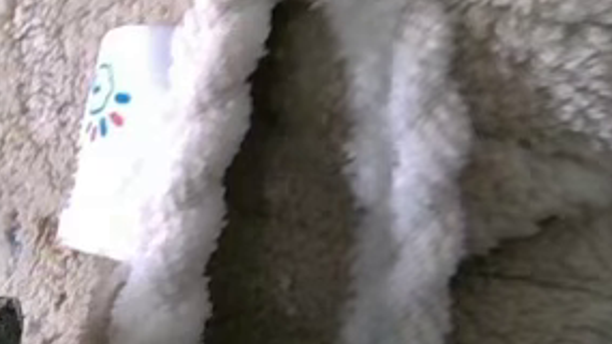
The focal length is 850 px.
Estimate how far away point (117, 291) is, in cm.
8.2
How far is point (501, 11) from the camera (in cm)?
7.9
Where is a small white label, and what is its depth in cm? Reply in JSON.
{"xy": [121, 121], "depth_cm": 9.6}
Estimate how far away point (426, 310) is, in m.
0.079
